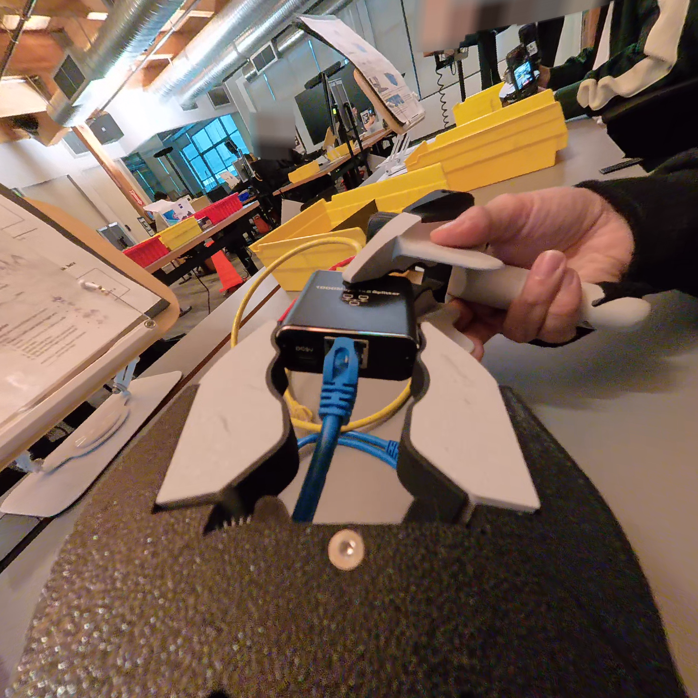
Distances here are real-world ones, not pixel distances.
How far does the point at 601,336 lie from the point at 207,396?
0.276 meters

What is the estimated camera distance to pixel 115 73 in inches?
152.11

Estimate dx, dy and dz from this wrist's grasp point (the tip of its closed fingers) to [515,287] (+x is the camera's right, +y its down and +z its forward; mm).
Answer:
(94, -24, 21)

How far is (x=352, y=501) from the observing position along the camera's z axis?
20.4cm

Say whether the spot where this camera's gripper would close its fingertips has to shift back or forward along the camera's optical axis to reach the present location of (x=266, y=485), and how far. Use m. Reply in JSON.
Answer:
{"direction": "back", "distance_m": 0.075}

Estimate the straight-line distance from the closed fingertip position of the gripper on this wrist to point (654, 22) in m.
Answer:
0.949

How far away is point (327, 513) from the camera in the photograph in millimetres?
205

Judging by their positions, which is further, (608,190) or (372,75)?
(372,75)

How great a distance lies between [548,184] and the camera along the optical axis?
48.9cm

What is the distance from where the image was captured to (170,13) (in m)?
3.226

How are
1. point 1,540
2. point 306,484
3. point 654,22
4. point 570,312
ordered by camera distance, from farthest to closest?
point 654,22, point 1,540, point 570,312, point 306,484

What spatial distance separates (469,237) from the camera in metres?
0.141

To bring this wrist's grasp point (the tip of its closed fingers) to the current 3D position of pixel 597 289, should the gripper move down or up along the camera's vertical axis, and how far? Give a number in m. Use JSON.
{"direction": "up", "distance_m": 0.020}

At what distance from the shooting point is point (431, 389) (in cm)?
8.8

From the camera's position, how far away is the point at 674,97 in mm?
580

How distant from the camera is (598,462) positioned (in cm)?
16.6

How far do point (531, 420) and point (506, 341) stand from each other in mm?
205

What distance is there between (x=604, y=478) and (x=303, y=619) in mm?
189

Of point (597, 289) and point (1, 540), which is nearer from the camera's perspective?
point (597, 289)

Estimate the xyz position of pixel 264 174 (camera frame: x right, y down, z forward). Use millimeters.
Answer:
(-989, -2039, 3425)

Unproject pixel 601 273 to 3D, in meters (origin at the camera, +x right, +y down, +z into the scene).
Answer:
(0.141, -0.042, 0.164)

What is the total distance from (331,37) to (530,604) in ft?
4.478

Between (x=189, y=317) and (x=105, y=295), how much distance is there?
3.380 m

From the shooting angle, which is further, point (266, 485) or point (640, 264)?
point (640, 264)

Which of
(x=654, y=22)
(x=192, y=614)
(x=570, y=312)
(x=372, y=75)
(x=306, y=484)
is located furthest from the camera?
(x=372, y=75)

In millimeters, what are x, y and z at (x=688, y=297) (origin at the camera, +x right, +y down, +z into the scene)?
(258, -39, 222)

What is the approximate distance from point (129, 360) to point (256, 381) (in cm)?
36.7
